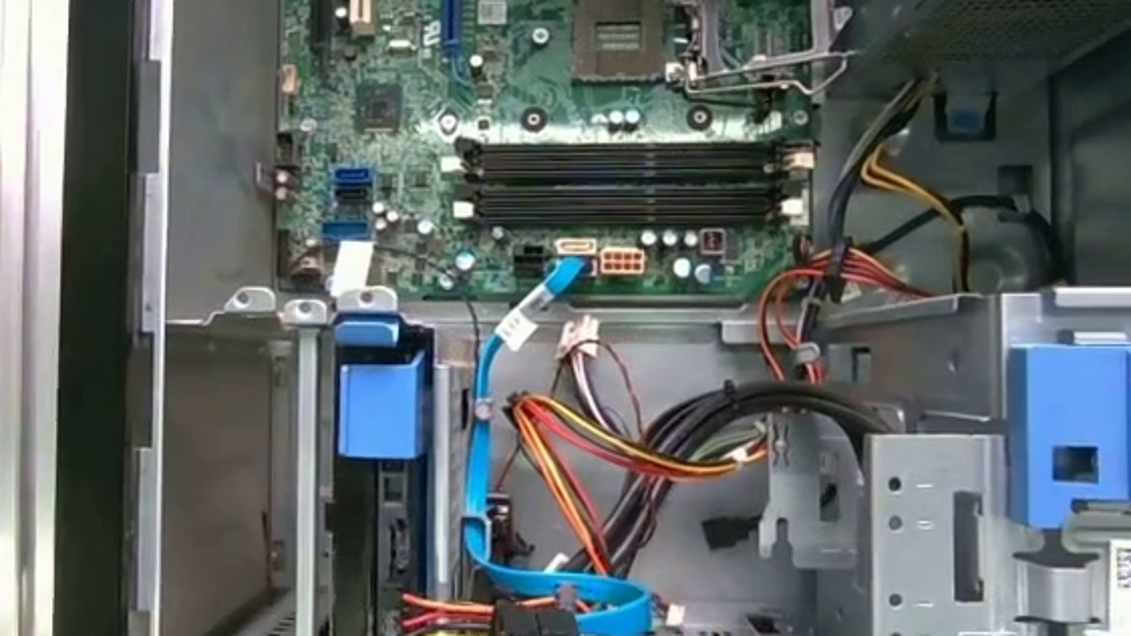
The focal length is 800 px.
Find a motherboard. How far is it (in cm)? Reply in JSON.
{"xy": [556, 51], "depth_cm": 36.5}
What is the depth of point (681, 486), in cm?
36.7
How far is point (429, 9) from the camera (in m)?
0.370
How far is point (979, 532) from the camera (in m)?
0.205
